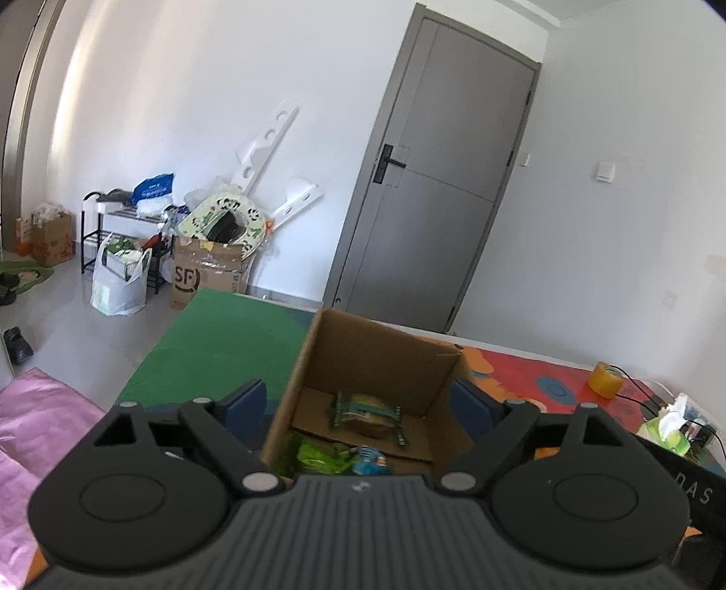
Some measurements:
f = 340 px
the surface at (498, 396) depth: 46.7cm
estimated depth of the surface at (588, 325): 107.1cm
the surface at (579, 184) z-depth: 121.3cm
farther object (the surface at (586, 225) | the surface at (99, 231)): the surface at (99, 231)
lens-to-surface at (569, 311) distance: 119.2cm
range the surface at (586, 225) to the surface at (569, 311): 37.3cm
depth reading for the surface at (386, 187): 182.9cm
